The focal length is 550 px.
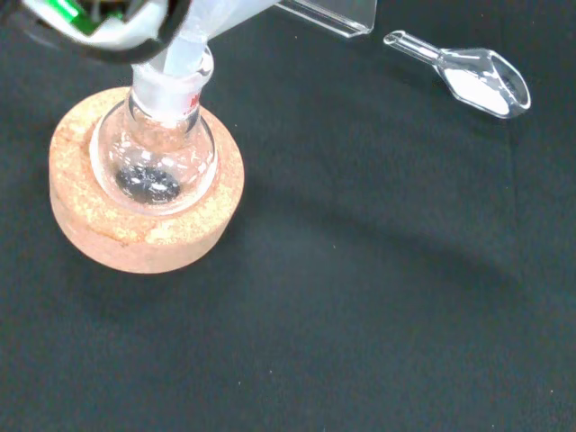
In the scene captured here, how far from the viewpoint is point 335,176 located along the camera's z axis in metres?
0.299

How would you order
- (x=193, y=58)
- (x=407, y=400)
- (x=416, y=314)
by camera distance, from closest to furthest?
(x=193, y=58) < (x=407, y=400) < (x=416, y=314)

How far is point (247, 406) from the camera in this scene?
0.746ft

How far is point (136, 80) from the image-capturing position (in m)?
0.186

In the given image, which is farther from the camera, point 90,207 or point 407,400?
point 407,400

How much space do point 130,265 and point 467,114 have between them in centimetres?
24.4

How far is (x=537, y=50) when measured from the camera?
42.9 centimetres

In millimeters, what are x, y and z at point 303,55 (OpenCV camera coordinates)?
(8, -98, 333)

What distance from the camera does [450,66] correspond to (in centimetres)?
36.2

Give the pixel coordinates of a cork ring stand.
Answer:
(135, 239)

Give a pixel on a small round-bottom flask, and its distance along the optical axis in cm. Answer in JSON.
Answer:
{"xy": [166, 156], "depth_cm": 21.3}

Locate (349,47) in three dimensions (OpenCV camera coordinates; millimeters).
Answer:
(38, -108, 352)

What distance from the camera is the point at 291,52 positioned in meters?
0.330

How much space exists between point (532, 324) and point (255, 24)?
0.233 meters

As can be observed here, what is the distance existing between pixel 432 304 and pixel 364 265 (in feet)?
0.134

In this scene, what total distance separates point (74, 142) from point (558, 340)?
0.266m

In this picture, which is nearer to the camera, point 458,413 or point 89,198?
point 89,198

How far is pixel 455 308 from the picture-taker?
0.289m

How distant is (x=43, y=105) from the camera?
256 mm
